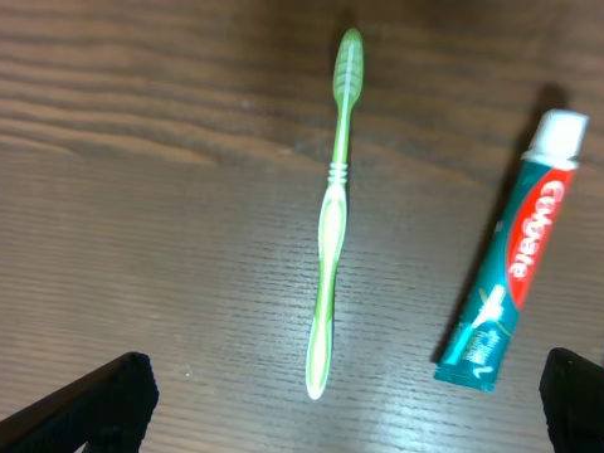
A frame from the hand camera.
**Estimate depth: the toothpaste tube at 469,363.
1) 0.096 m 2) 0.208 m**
2

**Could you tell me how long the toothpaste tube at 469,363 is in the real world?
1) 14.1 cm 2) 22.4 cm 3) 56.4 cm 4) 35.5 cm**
1

